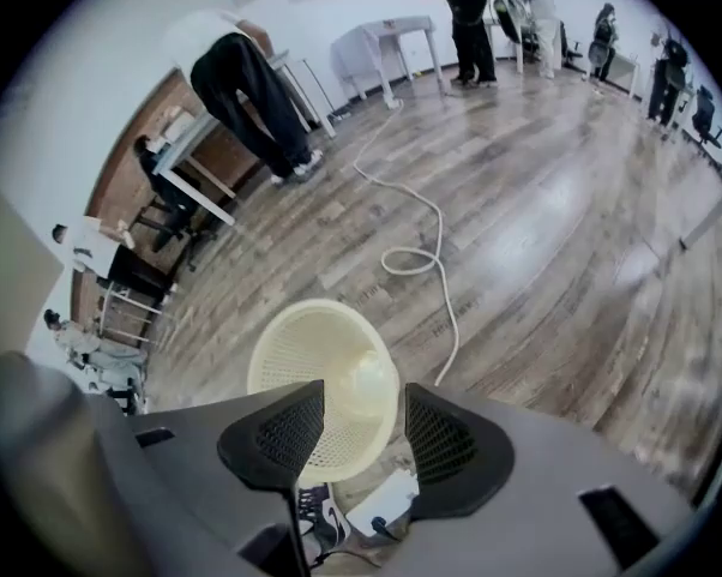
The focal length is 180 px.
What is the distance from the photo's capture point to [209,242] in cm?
146.8

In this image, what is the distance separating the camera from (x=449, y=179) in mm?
601

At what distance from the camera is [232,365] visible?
68.8cm

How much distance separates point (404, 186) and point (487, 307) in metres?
0.557

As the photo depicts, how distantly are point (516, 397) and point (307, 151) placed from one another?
4.698ft

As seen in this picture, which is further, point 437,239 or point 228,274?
point 228,274

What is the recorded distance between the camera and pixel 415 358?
420 millimetres

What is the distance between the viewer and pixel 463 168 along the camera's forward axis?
1.952 feet

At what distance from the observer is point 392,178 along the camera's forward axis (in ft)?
2.372

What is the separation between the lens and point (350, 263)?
622 mm

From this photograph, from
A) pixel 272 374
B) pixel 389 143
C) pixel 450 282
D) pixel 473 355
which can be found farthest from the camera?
pixel 389 143

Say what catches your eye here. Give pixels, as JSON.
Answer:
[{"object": "white cord", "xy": [429, 256]}, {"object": "wastebasket", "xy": [320, 358]}]

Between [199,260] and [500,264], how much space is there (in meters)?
2.192

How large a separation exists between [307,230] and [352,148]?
2.272ft

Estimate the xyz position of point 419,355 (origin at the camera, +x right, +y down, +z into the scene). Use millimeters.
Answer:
(144, 166, 419)

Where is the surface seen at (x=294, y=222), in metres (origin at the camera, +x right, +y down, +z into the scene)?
(-0.344, -0.343, 0.880)

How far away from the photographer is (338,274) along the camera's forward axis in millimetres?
626

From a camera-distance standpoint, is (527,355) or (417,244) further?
(417,244)
